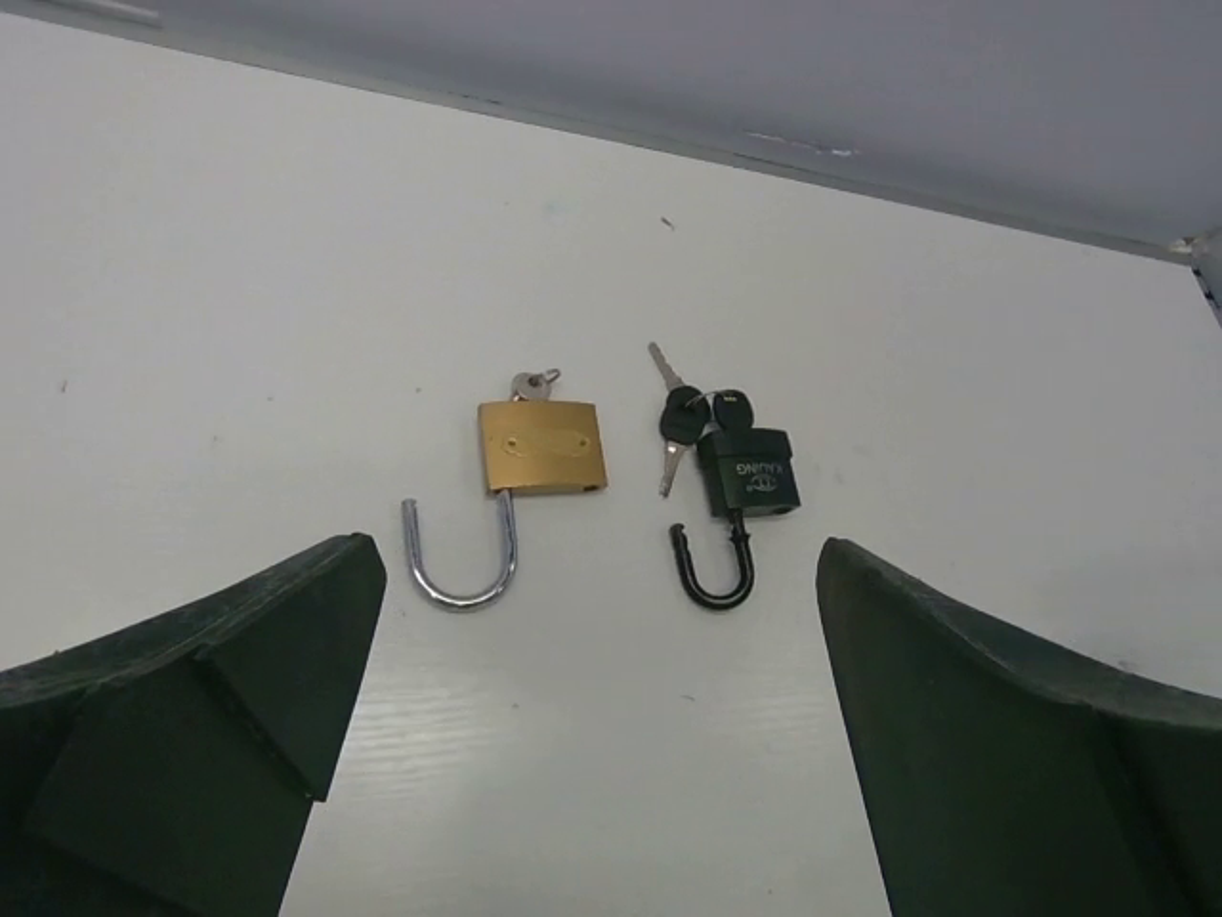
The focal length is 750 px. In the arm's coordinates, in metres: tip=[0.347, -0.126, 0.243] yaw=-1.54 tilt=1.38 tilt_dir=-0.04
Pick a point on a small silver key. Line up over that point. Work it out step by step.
Small silver key: at (537, 386)
Spot straight below the gripper: (453, 718)
Gap right in the image ≈ 0.028 m
Gap up in the image ≈ 0.185 m
Image right, in the arm's axes = (cos(yaw), sin(yaw)) = (cos(-1.54), sin(-1.54)) = (0.031, -1.000)
Image up, in the arm's axes = (-sin(yaw), cos(yaw)) = (1.000, 0.031)
Move = gap right * image right + gap up * image up = 0.028 * (0.031, -1.000) + 0.185 * (1.000, 0.031) = (0.186, -0.022) m
Goal = tip + move = (0.347, -0.126) + (0.186, -0.022) = (0.533, -0.148) m
Length of the move = sqrt(0.186^2 + (-0.022)^2) = 0.187 m
Lined up already (within 0.02 m)? 0.187 >= 0.02, so no
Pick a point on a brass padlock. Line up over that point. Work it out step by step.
Brass padlock: at (543, 446)
Spot straight below the gripper: (453, 718)
Gap right in the image ≈ 0.030 m
Gap up in the image ≈ 0.140 m
Image right, in the arm's axes = (cos(yaw), sin(yaw)) = (cos(-1.54), sin(-1.54)) = (0.031, -1.000)
Image up, in the arm's axes = (-sin(yaw), cos(yaw)) = (1.000, 0.031)
Move = gap right * image right + gap up * image up = 0.030 * (0.031, -1.000) + 0.140 * (1.000, 0.031) = (0.141, -0.026) m
Goal = tip + move = (0.347, -0.126) + (0.141, -0.026) = (0.488, -0.152) m
Length of the move = sqrt(0.141^2 + (-0.026)^2) = 0.143 m
Lined up already (within 0.02 m)? 0.143 >= 0.02, so no
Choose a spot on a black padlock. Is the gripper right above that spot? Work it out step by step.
Black padlock: at (747, 474)
Spot straight below the gripper: (453, 718)
Gap right in the image ≈ 0.148 m
Gap up in the image ≈ 0.137 m
Image right, in the arm's axes = (cos(yaw), sin(yaw)) = (cos(-1.54), sin(-1.54)) = (0.031, -1.000)
Image up, in the arm's axes = (-sin(yaw), cos(yaw)) = (1.000, 0.031)
Move = gap right * image right + gap up * image up = 0.148 * (0.031, -1.000) + 0.137 * (1.000, 0.031) = (0.142, -0.144) m
Goal = tip + move = (0.347, -0.126) + (0.142, -0.144) = (0.489, -0.270) m
Length of the move = sqrt(0.142^2 + (-0.144)^2) = 0.202 m
Lined up (within 0.02 m)? 0.202 >= 0.02, so no
